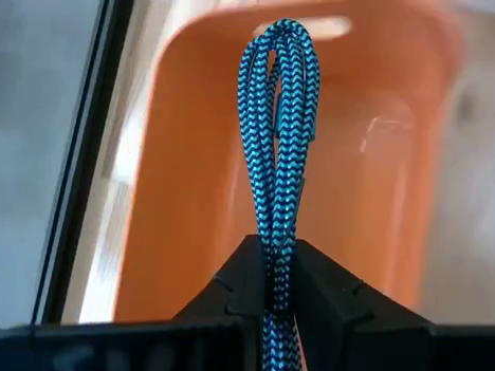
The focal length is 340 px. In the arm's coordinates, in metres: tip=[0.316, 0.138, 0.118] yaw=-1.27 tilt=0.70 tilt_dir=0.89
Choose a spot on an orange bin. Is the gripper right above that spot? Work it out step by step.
Orange bin: at (389, 63)
Going straight down, the gripper lands at: (346, 260)
Gap right in the picture ≈ 0.037 m
Gap up in the picture ≈ 0.094 m
Picture right, in the arm's axes = (cos(yaw), sin(yaw)) = (cos(-1.27), sin(-1.27)) = (0.296, -0.955)
Picture up, in the arm's axes = (-sin(yaw), cos(yaw)) = (0.955, 0.296)
Move = gap right × picture right + gap up × picture up = 0.037 × (0.296, -0.955) + 0.094 × (0.955, 0.296) = (0.101, -0.008) m
New position = tip + move = (0.316, 0.138) + (0.101, -0.008) = (0.417, 0.130) m
Length of the move = √(0.101² + (-0.008)²) = 0.101 m
Lined up (within 0.02 m)? 0.101 ≥ 0.02, so no
